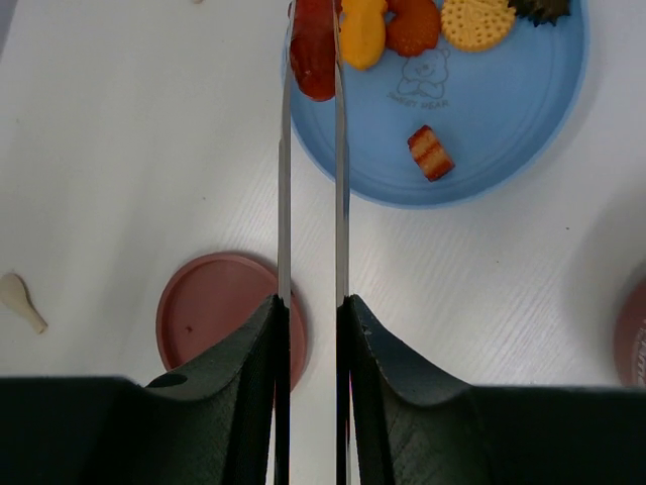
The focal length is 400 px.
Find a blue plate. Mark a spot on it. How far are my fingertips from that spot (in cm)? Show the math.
Where the fingertips would meet: pixel (313, 299), depth ≈ 14.9 cm
Blue plate: pixel (497, 105), depth ≈ 27.4 cm
Ahead = object depth - fingertip depth = 27.4 - 14.9 = 12.5 cm
Right of the fingertips ≈ 12.5 cm
Down from the fingertips ≈ -11.8 cm
Total distance = √(ahead² + right² + down²) = √(12.5² + 12.5² + (-11.8)²) = 21.3 cm
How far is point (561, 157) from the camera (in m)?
0.27
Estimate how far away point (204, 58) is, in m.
0.33
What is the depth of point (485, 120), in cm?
27.7
